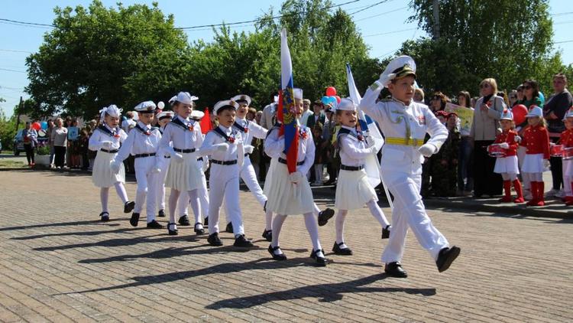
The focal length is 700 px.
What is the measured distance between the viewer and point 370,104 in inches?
282

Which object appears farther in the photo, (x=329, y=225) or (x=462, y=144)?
(x=462, y=144)

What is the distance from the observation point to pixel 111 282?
23.3 ft

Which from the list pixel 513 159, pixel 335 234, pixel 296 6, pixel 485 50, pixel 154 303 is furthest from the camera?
pixel 296 6

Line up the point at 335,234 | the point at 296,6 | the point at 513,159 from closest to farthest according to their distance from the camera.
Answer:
the point at 335,234, the point at 513,159, the point at 296,6

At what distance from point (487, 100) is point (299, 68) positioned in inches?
632

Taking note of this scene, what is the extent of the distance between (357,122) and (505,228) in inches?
148

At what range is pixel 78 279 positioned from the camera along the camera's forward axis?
7234 mm

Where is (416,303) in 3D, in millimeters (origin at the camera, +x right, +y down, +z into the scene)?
(1117, 1215, 6027)

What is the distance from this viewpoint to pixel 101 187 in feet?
41.0

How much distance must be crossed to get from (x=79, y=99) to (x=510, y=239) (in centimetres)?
5491

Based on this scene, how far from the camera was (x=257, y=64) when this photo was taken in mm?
30859

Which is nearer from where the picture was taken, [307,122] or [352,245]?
[352,245]

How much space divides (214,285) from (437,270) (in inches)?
94.1

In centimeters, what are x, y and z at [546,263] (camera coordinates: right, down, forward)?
(292, 115, 789)

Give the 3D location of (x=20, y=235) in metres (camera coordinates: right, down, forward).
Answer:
(-3.95, 1.09, 10.43)

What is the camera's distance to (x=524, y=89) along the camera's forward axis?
15016 millimetres

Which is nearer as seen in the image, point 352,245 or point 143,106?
point 352,245

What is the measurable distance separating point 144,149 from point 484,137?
724 cm

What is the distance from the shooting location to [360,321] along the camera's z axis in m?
5.47

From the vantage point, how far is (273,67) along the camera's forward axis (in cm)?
2950

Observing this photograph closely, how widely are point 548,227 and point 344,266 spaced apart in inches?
191

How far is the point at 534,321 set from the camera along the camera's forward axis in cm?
544
